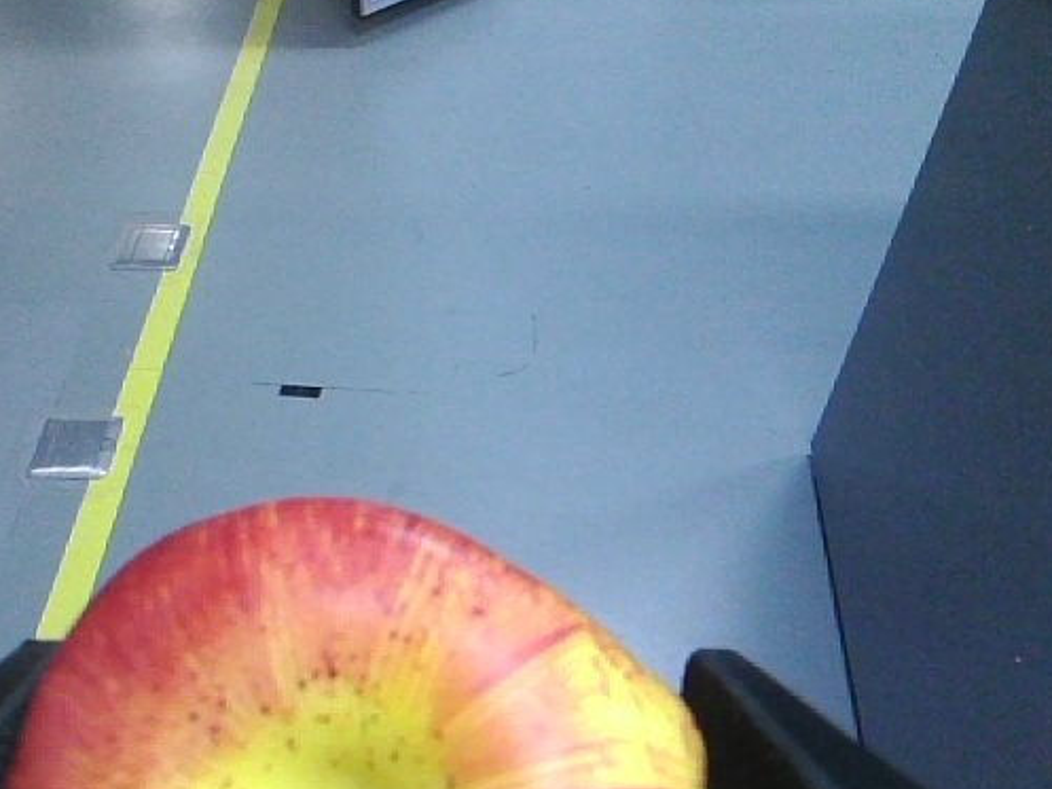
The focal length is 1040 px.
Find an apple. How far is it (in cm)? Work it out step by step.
Location: (333, 758)
Opposite edges: (17, 749), (701, 749)
Size in the image = 701 - 17 = 684 px
Actual size ≈ 7.1 cm
Distance from the camera = focal length · actual size / size in the image = 1040 · 7.1 / 684 = 10.8 cm
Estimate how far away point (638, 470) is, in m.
1.443
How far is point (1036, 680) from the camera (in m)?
0.796
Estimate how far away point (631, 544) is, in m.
1.370
